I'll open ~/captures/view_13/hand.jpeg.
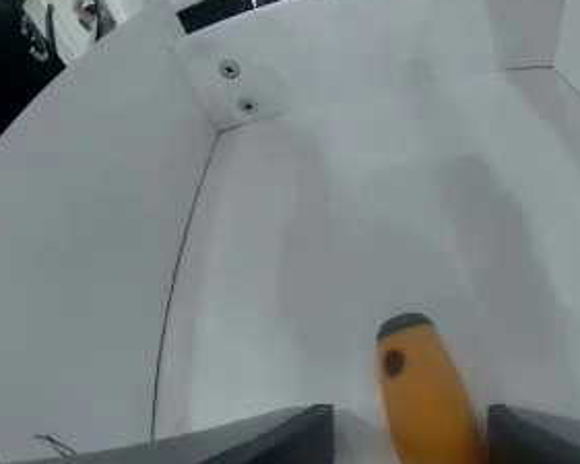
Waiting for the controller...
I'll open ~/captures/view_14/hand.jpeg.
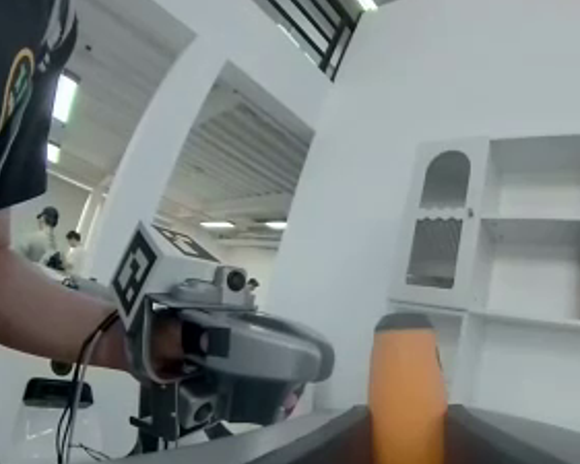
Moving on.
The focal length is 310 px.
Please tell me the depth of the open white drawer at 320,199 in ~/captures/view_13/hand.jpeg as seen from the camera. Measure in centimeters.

18.6cm.

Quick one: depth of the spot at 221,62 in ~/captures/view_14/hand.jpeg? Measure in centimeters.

178.5cm.

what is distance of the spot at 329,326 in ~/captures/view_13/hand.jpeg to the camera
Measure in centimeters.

13.8cm.

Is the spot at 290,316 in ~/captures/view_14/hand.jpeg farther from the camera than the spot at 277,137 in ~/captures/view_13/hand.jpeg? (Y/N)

Y.

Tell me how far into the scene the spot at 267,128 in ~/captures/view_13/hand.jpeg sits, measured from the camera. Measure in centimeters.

25.9cm.

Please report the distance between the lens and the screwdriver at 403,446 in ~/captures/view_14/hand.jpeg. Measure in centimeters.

9.1cm.

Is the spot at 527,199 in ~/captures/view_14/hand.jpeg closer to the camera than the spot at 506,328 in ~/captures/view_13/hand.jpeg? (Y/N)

N.

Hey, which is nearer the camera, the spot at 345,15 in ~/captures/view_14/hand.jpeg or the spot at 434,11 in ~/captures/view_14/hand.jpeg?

The spot at 434,11 in ~/captures/view_14/hand.jpeg.

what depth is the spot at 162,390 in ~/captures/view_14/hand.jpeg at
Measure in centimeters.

24.2cm.

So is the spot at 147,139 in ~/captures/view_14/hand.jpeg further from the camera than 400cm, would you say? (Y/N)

N.

